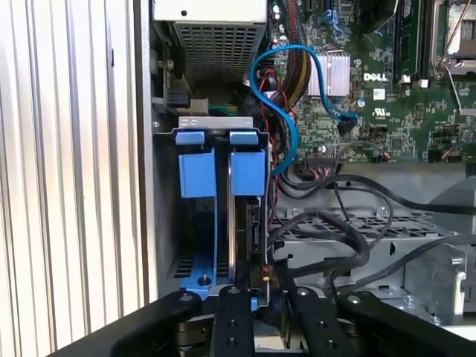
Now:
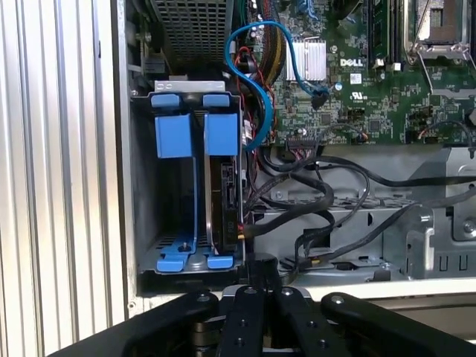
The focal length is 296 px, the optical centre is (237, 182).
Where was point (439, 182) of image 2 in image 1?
[466, 211]
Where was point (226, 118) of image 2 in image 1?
[253, 157]
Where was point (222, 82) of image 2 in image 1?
[250, 118]
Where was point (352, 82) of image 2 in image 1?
[375, 97]
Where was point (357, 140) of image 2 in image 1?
[378, 159]
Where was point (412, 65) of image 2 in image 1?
[439, 80]
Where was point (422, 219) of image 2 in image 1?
[453, 261]
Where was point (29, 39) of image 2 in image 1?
[40, 47]
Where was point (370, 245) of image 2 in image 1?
[392, 275]
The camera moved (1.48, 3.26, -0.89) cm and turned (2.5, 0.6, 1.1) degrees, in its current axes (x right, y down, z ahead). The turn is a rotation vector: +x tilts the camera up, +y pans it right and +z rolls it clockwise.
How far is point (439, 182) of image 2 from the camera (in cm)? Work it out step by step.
Match in image 1: (466, 211)
Lens distortion: small
Without the rotation = (466, 211) rotated by (-2.5, -0.6, -1.1) degrees = (463, 219)
Parallax in y = 219 - 182 = 37 px
Pixels from centre = 219 - 182 = 37 px
Depth = (focal length × move down - pixels from centre × move ahead) / parallax = (296 × 3.26 - 37 × (-0.89)) / 37 = (964.96 - (-32.93)) / 37 = 997.89 / 37 = 27.0 cm
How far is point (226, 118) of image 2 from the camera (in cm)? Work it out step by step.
Match in image 1: (253, 157)
Lens distortion: small
Without the rotation = (253, 157) rotated by (-2.5, -0.6, -1.1) degrees = (249, 170)
Parallax in y = 170 - 118 = 52 px
Pixels from centre = 170 - 182 = -12 px
Depth = (focal length × move down - pixels from centre × move ahead) / parallax = (296 × 3.26 - (-12) × (-0.89)) / 52 = (964.96 - 10.68) / 52 = 954.28 / 52 = 18.4 cm
